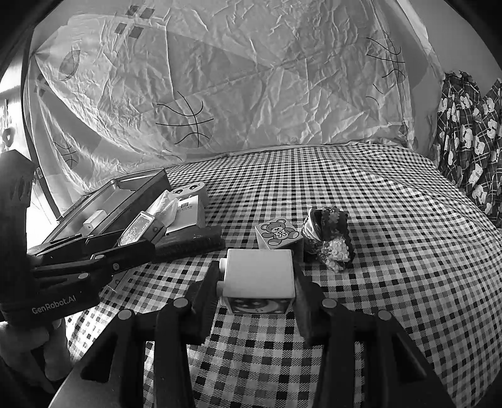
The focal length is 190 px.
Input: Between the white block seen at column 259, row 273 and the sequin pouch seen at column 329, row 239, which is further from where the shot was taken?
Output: the sequin pouch
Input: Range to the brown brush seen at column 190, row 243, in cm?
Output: 19.4 cm
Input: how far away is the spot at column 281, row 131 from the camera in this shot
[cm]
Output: 42.7 cm
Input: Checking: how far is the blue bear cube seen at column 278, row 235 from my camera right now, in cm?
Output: 16.4 cm
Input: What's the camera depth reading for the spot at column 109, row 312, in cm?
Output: 14.3 cm
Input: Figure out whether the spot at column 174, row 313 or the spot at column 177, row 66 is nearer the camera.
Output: the spot at column 174, row 313
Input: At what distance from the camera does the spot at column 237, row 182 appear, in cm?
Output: 34.8 cm
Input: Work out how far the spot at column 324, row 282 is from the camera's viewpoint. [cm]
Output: 15.0 cm
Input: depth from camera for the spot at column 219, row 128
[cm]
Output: 42.1 cm
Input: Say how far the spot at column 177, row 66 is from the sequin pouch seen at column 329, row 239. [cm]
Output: 47.8 cm
